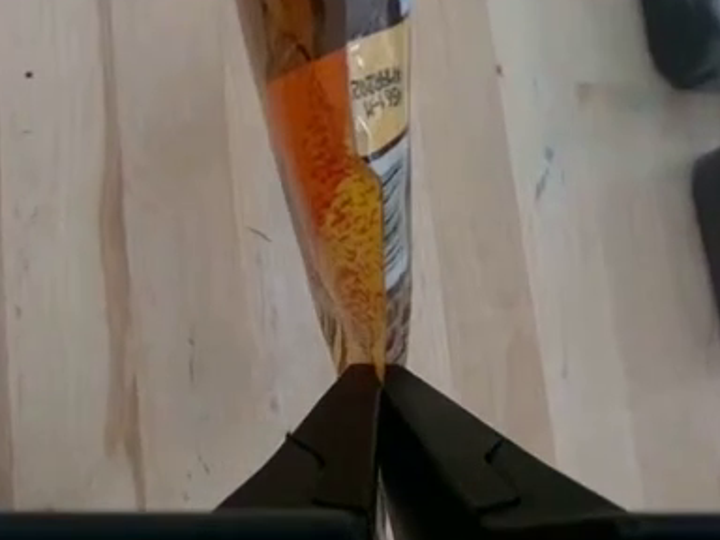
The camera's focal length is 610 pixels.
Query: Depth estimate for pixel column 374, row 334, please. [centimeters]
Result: ~10.2 centimeters.
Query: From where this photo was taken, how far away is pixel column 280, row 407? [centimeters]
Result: ~25.3 centimeters.
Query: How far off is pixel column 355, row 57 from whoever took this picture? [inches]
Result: ~3.6 inches.
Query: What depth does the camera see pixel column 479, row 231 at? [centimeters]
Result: ~30.0 centimeters.
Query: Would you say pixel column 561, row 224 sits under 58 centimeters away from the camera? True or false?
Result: True.
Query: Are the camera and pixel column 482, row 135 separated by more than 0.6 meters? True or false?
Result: False.
